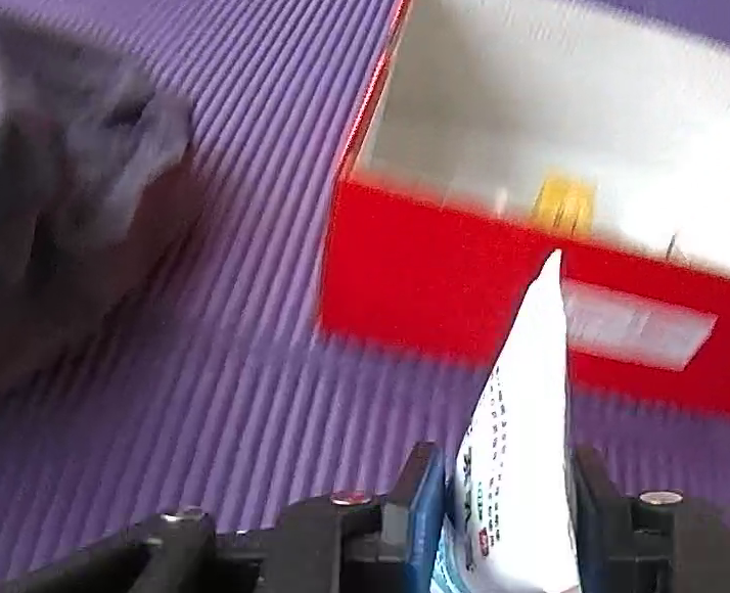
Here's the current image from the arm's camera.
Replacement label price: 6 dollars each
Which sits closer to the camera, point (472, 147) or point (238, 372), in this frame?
point (238, 372)
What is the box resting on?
A purple ridged surface
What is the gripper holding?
A white packet with printed text
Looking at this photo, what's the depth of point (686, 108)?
467 millimetres
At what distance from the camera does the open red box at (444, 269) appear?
328 millimetres
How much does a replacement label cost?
A replacement label costs 6 dollars.
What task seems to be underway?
Probably moving an item into or out of a container
